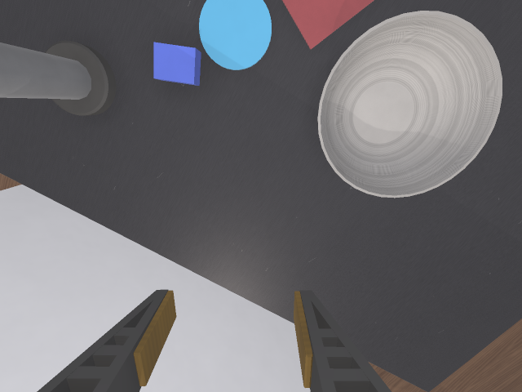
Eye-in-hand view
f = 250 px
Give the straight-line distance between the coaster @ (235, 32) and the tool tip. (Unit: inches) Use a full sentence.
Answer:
Measured at the fingertips, my distance to the coaster is 13.0 inches.
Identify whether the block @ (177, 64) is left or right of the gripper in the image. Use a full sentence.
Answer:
In this image, the block @ (177, 64) sits on the gripper's left.
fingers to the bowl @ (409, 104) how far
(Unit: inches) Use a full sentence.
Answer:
Distance from the claw tips to the bowl is estimated at 13.9 inches.
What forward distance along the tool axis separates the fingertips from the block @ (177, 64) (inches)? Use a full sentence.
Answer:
The gripper's remaining advance to be level with the block @ (177, 64) is 10.5 inches.
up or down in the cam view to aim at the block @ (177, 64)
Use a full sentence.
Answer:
For pointing at the block @ (177, 64), the required shift in the wrist image is up.
